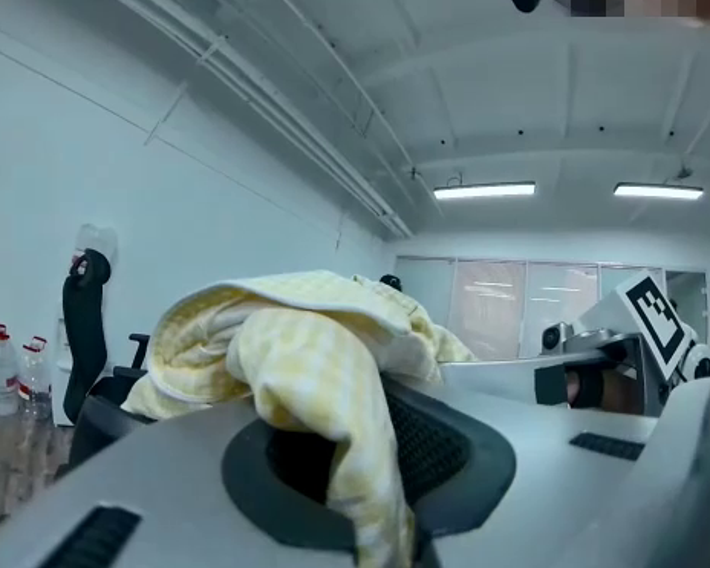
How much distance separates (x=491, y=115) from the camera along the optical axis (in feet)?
6.749

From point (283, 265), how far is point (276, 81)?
198.8 centimetres

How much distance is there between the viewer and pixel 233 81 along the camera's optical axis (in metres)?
1.282

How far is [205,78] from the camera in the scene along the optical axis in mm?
1353

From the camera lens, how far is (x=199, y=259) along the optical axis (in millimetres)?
1686

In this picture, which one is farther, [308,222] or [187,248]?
[308,222]

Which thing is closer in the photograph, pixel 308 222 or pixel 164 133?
pixel 164 133

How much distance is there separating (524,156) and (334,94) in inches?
98.25

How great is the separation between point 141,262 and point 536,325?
4.292 meters

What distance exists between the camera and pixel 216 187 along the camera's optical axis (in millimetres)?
1697

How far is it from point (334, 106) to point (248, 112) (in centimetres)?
124.2

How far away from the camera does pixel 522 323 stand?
277.0 centimetres

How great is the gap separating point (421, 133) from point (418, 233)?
66.25 inches

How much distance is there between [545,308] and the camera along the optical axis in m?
2.639

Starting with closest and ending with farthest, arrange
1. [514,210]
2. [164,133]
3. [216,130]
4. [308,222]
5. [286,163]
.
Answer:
1. [164,133]
2. [216,130]
3. [286,163]
4. [308,222]
5. [514,210]

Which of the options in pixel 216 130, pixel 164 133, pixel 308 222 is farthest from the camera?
pixel 308 222

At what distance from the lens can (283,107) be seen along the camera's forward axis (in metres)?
1.522

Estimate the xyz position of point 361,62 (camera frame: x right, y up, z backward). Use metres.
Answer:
(0.076, 2.350, -1.815)

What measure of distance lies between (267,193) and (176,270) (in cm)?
112.4

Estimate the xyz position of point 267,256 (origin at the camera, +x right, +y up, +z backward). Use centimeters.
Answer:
(-88.7, 26.9, -222.6)

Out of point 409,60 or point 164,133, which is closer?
point 164,133

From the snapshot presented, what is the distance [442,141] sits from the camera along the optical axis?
8.876ft

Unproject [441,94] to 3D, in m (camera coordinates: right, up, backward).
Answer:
(0.984, 2.111, -2.000)
